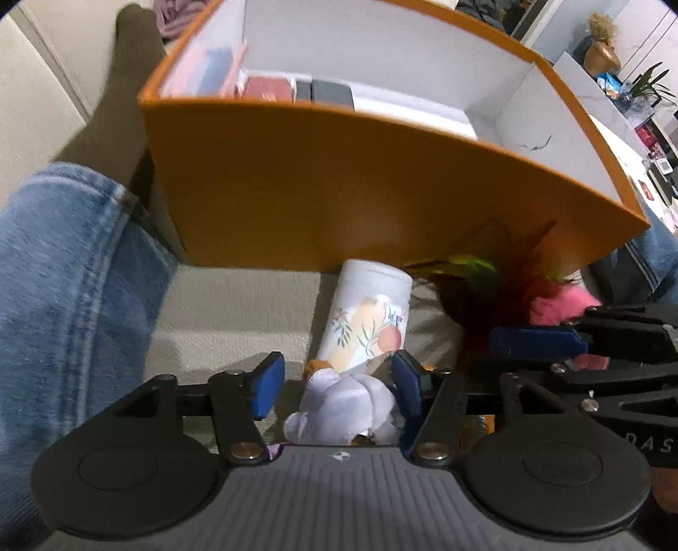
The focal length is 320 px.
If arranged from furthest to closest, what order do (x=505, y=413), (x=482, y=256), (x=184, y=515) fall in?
(x=482, y=256) > (x=505, y=413) > (x=184, y=515)

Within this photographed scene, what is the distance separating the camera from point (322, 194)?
119 millimetres

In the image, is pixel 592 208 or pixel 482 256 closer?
pixel 592 208

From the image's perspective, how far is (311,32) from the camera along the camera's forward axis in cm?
21.4

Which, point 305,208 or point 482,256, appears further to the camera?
point 482,256

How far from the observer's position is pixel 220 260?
168 mm

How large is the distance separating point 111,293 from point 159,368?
2.25 inches

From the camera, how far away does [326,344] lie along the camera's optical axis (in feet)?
0.486

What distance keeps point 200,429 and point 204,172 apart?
118 millimetres

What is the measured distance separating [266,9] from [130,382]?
278 millimetres

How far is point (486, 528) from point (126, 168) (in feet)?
0.718

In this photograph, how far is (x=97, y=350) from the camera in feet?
0.301

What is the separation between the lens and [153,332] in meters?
0.153

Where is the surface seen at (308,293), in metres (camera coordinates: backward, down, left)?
(-0.183, 0.010, 0.016)

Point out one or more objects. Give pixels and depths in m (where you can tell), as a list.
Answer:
- box [339,204]: 0.125 m
- can [367,318]: 0.149 m
- white doll [348,407]

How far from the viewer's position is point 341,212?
0.131 metres

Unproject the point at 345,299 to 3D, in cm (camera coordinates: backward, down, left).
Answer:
(-15.6, 1.2, -0.4)

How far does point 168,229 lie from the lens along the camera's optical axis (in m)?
0.162
